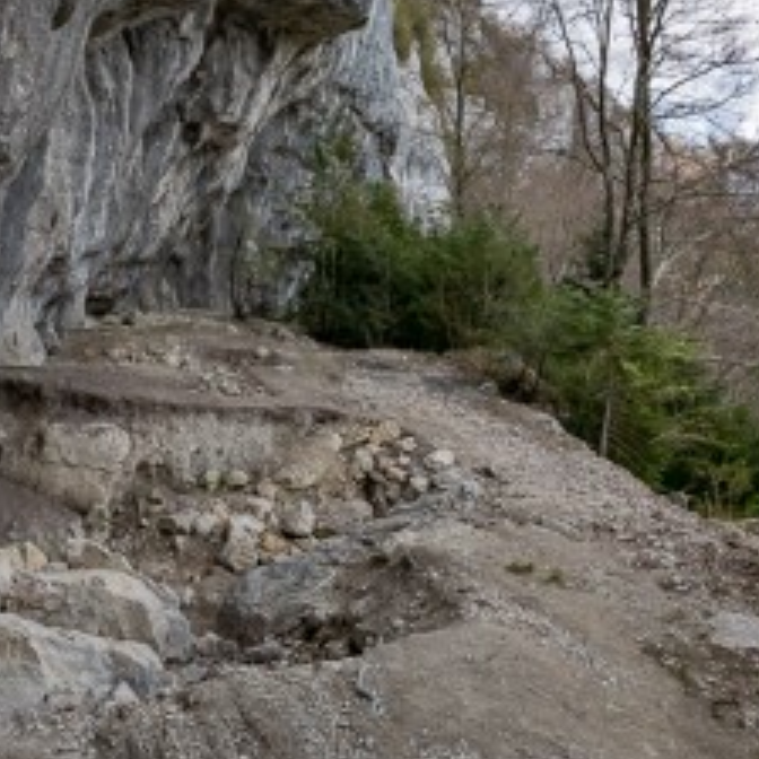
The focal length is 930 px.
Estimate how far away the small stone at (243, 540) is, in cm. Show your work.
Endpoints: (246, 514), (236, 573)
Actual size: about 34.7 cm
Size in the image = sqrt((246 - 236)^2 + (573 - 514)^2) = 60 px
Distance = focal length * actual size / size in the image = 930 * 34.7 / 60 = 537.9 cm
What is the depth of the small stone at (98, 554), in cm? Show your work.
Endpoints: (65, 554), (126, 558)
Actual size: about 32.2 cm
Size in the image = sqrt((126 - 65)^2 + (558 - 554)^2) = 61 px
Distance = focal length * actual size / size in the image = 930 * 32.2 / 61 = 490.9 cm
